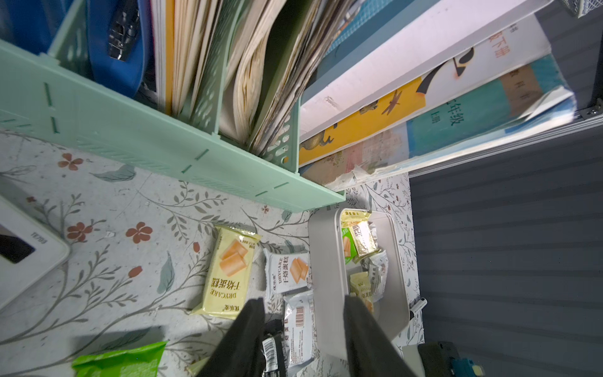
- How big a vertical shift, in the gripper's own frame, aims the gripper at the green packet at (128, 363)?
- About 8.3 cm down.
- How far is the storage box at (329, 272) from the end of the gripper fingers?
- About 20.4 cm from the storage box at (329, 272).
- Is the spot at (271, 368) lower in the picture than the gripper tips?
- Yes.
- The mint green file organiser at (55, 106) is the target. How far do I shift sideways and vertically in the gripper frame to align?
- Shift 14.0 cm left and 7.3 cm up.
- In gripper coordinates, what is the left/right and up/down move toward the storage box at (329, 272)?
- To center the storage box at (329, 272) on the tool axis, the gripper moves 4.0 cm right and 13.8 cm down.
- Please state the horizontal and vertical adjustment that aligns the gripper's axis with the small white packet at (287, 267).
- It's 1.6 cm left and 11.2 cm down in the gripper's frame.
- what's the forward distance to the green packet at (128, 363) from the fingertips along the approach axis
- 1.8 cm or so.
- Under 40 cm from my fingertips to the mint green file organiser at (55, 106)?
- Yes.
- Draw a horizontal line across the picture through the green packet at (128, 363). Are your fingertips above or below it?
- In the picture, the fingertips are above the green packet at (128, 363).
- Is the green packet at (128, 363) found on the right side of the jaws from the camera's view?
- No.
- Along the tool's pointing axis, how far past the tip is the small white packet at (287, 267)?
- I'd say 12.9 cm.
